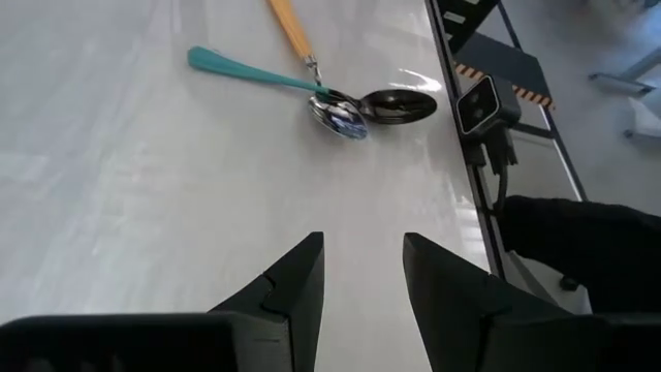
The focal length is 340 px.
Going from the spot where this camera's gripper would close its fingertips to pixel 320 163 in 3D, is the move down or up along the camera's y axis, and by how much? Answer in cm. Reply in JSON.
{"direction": "up", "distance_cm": 3.9}

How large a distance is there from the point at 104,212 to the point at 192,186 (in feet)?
0.162

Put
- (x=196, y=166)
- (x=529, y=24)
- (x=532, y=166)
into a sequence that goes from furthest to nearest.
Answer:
1. (x=529, y=24)
2. (x=532, y=166)
3. (x=196, y=166)

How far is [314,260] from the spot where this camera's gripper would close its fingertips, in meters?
0.031

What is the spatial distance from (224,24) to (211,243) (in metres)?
0.197

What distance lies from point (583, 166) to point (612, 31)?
7.040 feet

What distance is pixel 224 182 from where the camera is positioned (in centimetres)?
22.1

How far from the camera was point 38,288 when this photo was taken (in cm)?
16.3

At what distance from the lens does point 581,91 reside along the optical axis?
2348mm

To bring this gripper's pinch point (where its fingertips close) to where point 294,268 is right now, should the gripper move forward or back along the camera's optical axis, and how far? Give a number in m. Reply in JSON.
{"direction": "back", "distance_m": 0.031}

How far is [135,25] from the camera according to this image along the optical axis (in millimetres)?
255

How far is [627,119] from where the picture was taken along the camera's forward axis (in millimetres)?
2371

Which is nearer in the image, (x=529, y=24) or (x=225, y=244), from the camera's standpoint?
(x=225, y=244)

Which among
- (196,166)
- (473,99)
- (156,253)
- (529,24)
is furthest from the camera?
(529,24)

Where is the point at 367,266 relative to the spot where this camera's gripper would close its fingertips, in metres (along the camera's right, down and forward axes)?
(0.013, 0.033, 0.118)

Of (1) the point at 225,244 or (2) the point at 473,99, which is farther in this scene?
(2) the point at 473,99

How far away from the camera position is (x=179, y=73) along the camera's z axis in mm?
248

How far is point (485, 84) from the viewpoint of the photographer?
0.970 ft

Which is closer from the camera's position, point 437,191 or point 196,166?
point 196,166

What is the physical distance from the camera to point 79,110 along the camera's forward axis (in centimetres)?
21.0

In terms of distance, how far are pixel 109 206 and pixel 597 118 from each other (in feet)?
9.350

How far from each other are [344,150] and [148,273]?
160 millimetres

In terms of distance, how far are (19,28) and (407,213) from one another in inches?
11.74

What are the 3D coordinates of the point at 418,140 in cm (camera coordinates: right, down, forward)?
(7.7, -4.5, 30.3)

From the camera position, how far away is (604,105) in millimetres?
2355

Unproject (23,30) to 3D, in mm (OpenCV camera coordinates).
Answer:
(-208, -107, 222)

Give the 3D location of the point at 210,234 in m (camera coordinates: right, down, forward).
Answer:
(-0.075, 0.027, 0.203)
